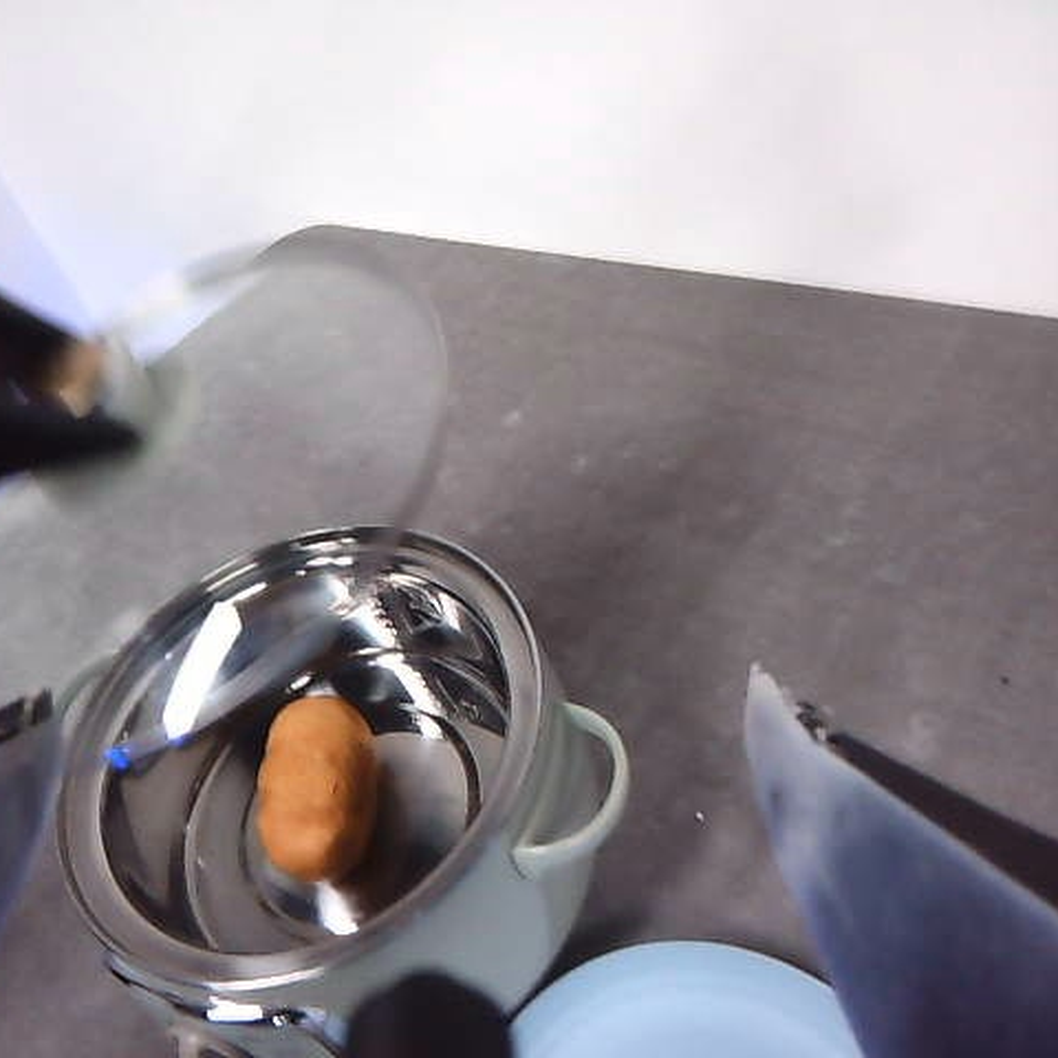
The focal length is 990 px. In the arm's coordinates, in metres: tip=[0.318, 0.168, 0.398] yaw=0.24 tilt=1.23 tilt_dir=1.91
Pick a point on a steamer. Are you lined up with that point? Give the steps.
Steamer: at (538, 827)
Spot straight below the gripper: below the image
Gap right in the image: about -0.011 m
Gap up in the image: about 0.140 m
Image right, in the arm's axes = (cos(yaw), sin(yaw)) = (cos(0.24), sin(0.24)) = (0.971, 0.238)
Image up, in the arm's axes = (-sin(yaw), cos(yaw)) = (-0.238, 0.971)
Move = gap right * image right + gap up * image up = -0.011 * (0.971, 0.238) + 0.140 * (-0.238, 0.971) = (-0.044, 0.133) m
Goal = tip + move = (0.318, 0.168) + (-0.044, 0.133) = (0.274, 0.301) m
Distance to move = sqrt((-0.044)^2 + 0.133^2) = 0.140 m
Lined up (within 0.02 m)? 0.140 >= 0.02, so no
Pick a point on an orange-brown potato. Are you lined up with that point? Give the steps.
Orange-brown potato: at (318, 781)
Spot straight below the gripper: below the image
Gap right in the image: about -0.113 m
Gap up in the image: about 0.186 m
Image right, in the arm's axes = (cos(yaw), sin(yaw)) = (cos(0.24), sin(0.24)) = (0.971, 0.238)
Image up, in the arm's axes = (-sin(yaw), cos(yaw)) = (-0.238, 0.971)
Move = gap right * image right + gap up * image up = -0.113 * (0.971, 0.238) + 0.186 * (-0.238, 0.971) = (-0.154, 0.154) m
Goal = tip + move = (0.318, 0.168) + (-0.154, 0.154) = (0.164, 0.322) m
Distance to move = sqrt((-0.154)^2 + 0.154^2) = 0.218 m
Lined up (within 0.02 m)? 0.218 >= 0.02, so no
